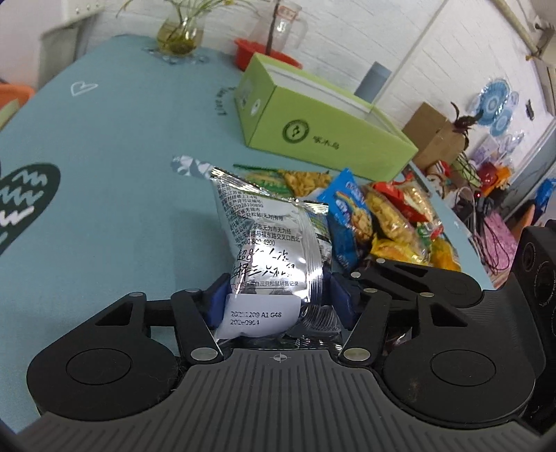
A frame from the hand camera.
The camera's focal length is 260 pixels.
Which is at a greater distance from the camera, the surface at (x=361, y=319) or the surface at (x=207, y=138)?
the surface at (x=207, y=138)
Of the surface at (x=264, y=86) and the surface at (x=197, y=379), which lies nearer to the camera?
the surface at (x=197, y=379)
Which is closer to where the photo was taken from, the surface at (x=443, y=337) or the surface at (x=244, y=157)?
the surface at (x=443, y=337)
Next, the distance between the surface at (x=361, y=319) and the surface at (x=264, y=86).
roughly 28.7 cm
How far is the surface at (x=383, y=211) from the surface at (x=443, y=337)?
roughly 21.8 cm
Depth to the surface at (x=383, y=211), please.
roughly 26.6 cm
What's the length of the vector from the surface at (x=197, y=379) to the surface at (x=207, y=138)?
roughly 28.6 cm
